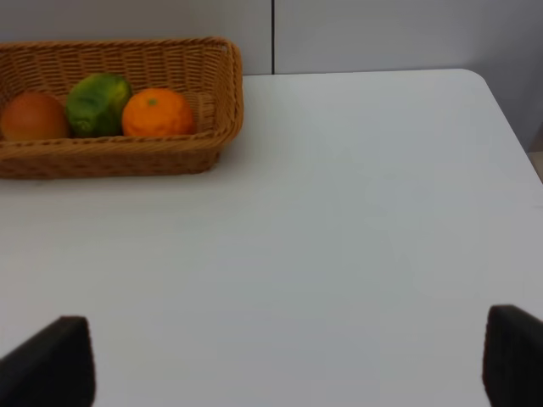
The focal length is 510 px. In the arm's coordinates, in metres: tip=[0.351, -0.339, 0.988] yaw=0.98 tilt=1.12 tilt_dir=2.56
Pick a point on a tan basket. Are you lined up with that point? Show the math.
Tan basket: at (120, 158)
Going straight down, the gripper lands: below the picture
Error right in the picture ≈ -0.157 m
Error up in the picture ≈ 0.313 m
Picture right, in the arm's axes = (cos(yaw), sin(yaw)) = (cos(0.98), sin(0.98)) = (0.557, 0.830)
Picture up, in the arm's axes = (-sin(yaw), cos(yaw)) = (-0.830, 0.557)
Move = error right × picture right + error up × picture up = -0.157 × (0.557, 0.830) + 0.313 × (-0.830, 0.557) = (-0.347, 0.044) m
Target = tip + move = (0.351, -0.339) + (-0.347, 0.044) = (0.004, -0.295) m
Length of the move = √((-0.347)² + 0.044²) = 0.350 m
Lined up (within 0.02 m)? 0.350 ≥ 0.02, so no
